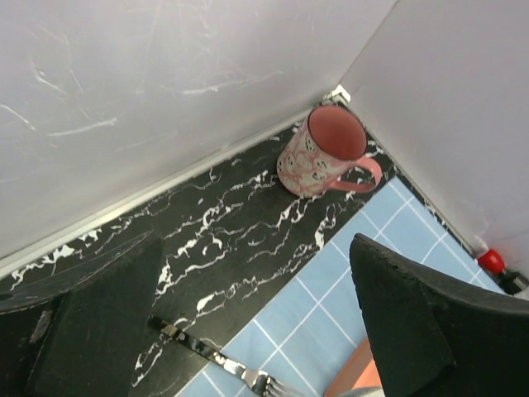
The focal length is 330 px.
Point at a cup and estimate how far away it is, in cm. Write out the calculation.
Position in the image: (327, 146)
Edge pixels: (281, 154), (366, 147)
Apparent span = sqrt((366 - 281)^2 + (154 - 147)^2) = 85 px
Physical span ≈ 11.9 cm
Depth = focal length * physical span / apparent span = 330 * 11.9 / 85 = 46.2 cm
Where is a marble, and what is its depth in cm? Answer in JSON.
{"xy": [240, 235], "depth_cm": 44.2}
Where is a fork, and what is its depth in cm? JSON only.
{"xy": [261, 384], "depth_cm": 37.3}
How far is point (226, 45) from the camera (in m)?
0.315
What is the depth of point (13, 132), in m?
0.244
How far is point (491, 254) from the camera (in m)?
0.545
